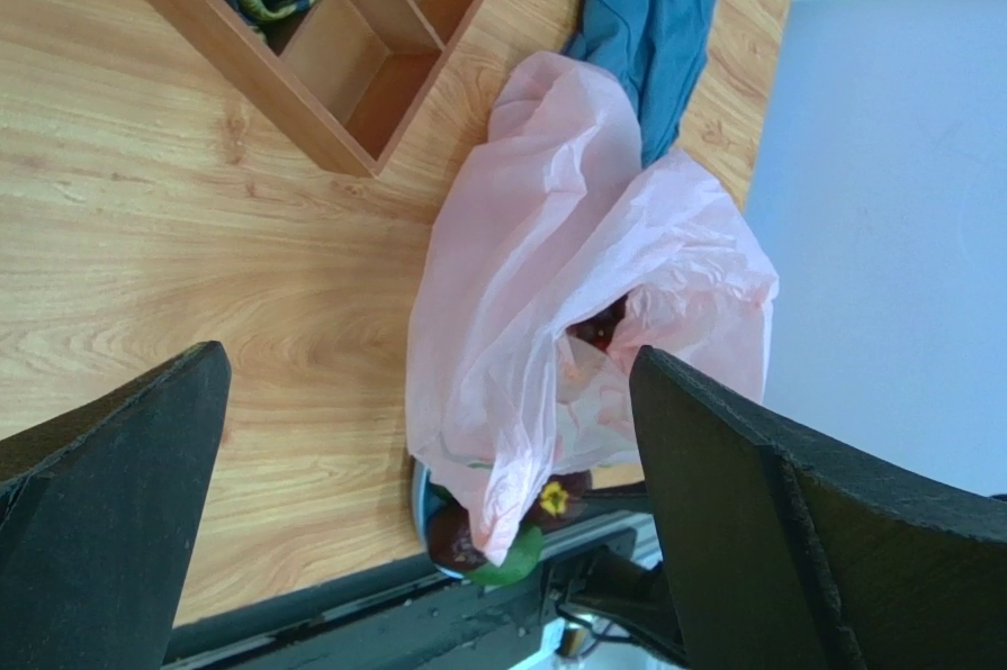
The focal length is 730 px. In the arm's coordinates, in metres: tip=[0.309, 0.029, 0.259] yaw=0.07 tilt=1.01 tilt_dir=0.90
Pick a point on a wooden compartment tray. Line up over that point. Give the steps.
Wooden compartment tray: pixel (339, 72)
Spot straight below the gripper: (11, 231)
Gap right in the picture ≈ 0.183 m
Gap up in the picture ≈ 0.076 m
Picture right, in the arm's axes = (cos(yaw), sin(yaw)) = (cos(0.07), sin(0.07)) = (0.998, 0.070)
Picture up, in the arm's axes = (-sin(yaw), cos(yaw)) = (-0.070, 0.998)
Move = gap right × picture right + gap up × picture up = 0.183 × (0.998, 0.070) + 0.076 × (-0.070, 0.998) = (0.177, 0.089) m
Target = tip + move = (0.309, 0.029) + (0.177, 0.089) = (0.486, 0.118) m
Distance to move = √(0.177² + 0.089²) = 0.198 m
Lined up already (within 0.02 m)? 0.198 ≥ 0.02, so no
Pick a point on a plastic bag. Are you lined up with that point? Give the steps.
Plastic bag: pixel (569, 229)
Spot straight below the gripper: (11, 231)
Gap right in the picture ≈ 0.278 m
Gap up in the picture ≈ -0.015 m
Picture right, in the arm's axes = (cos(yaw), sin(yaw)) = (cos(0.07), sin(0.07)) = (0.998, 0.070)
Picture up, in the arm's axes = (-sin(yaw), cos(yaw)) = (-0.070, 0.998)
Move = gap right × picture right + gap up × picture up = 0.278 × (0.998, 0.070) + (-0.015) × (-0.070, 0.998) = (0.278, 0.004) m
Target = tip + move = (0.309, 0.029) + (0.278, 0.004) = (0.587, 0.033) m
Distance to move = √(0.278² + 0.004²) = 0.278 m
Lined up (within 0.02 m)? 0.278 ≥ 0.02, so no
